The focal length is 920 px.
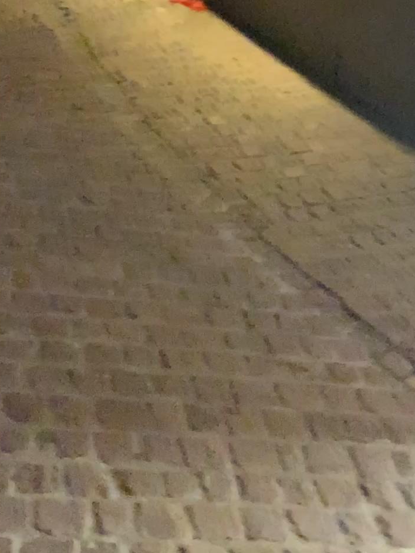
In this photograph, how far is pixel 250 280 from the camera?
113 inches

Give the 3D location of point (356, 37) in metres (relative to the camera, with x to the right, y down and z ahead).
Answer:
(0.73, -1.16, 4.43)

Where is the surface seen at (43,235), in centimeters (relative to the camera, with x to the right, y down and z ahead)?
(-50, -12, 281)

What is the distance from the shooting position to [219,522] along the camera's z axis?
6.39 feet

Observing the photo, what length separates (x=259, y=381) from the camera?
242 cm

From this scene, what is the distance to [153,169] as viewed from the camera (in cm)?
342

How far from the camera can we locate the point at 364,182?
361 cm

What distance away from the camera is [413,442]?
2.33 meters

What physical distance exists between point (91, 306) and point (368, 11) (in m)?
2.48

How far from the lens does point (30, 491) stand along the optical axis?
1.89m

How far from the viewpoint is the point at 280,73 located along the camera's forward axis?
15.2 feet

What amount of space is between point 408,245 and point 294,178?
1.84ft

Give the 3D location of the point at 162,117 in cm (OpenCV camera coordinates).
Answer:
(-19, -68, 388)

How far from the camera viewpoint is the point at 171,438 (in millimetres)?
2137
